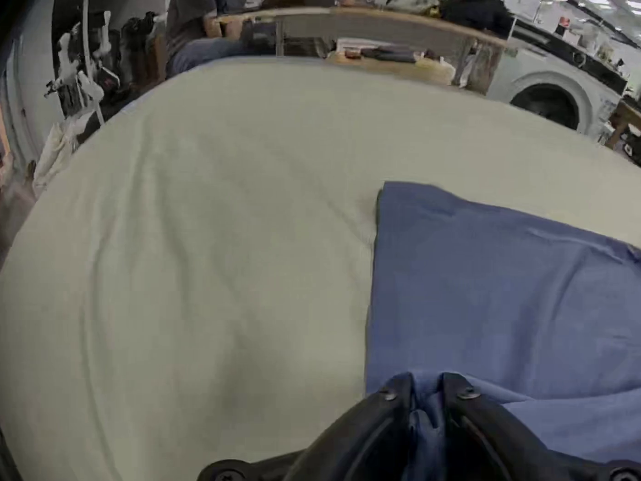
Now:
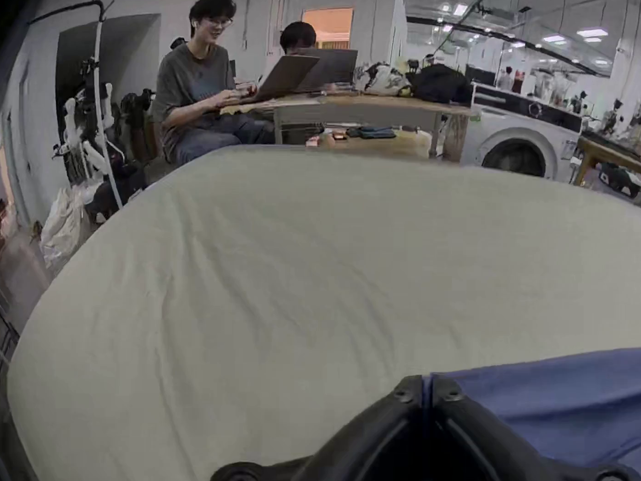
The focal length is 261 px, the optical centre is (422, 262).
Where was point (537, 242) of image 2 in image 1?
[575, 206]
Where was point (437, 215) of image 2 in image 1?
[458, 148]
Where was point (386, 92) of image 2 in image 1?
[411, 10]
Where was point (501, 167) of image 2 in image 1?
[531, 109]
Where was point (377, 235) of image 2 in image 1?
[375, 164]
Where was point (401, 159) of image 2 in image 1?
[418, 82]
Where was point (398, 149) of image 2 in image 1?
[416, 73]
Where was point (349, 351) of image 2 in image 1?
[311, 339]
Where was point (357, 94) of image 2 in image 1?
[376, 7]
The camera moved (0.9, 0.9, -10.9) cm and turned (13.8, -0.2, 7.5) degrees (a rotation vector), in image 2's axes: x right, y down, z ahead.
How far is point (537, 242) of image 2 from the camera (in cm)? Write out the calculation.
Match in image 1: (575, 206)
Lens distortion: too large to triangulate
Depth ≈ 49.6 cm
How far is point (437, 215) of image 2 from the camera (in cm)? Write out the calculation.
Match in image 1: (458, 148)
Lens distortion: too large to triangulate
Depth ≈ 51.8 cm
